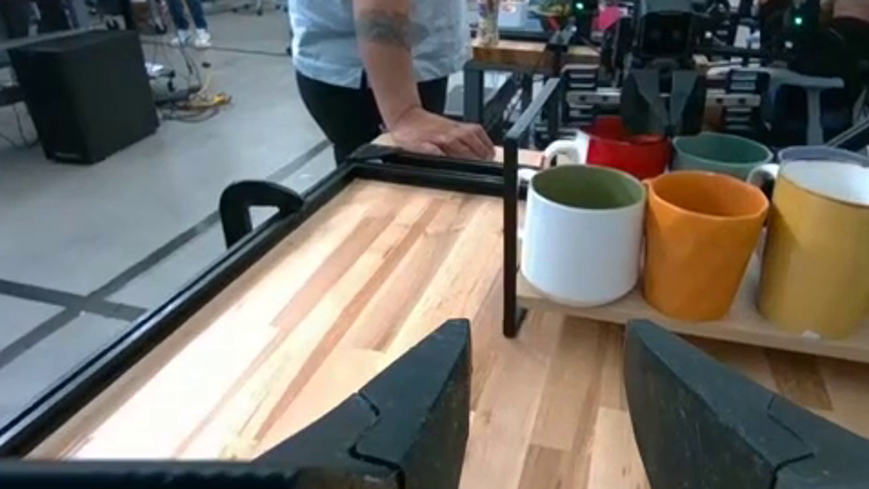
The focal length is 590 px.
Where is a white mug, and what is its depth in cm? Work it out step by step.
Location: (580, 231)
Endpoints: (520, 236), (640, 236)
Size in the image = 640 - 520 = 120 px
Actual size ≈ 9.6 cm
Depth = focal length · actual size / size in the image = 590 · 9.6 / 120 = 47.2 cm
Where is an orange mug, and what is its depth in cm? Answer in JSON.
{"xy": [709, 237], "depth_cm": 42.3}
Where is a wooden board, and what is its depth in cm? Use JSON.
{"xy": [386, 266], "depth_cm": 62.0}
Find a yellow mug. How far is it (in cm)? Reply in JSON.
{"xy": [844, 213], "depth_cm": 39.5}
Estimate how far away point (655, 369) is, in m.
0.09
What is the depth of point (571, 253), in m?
0.46
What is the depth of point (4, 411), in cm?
163.7
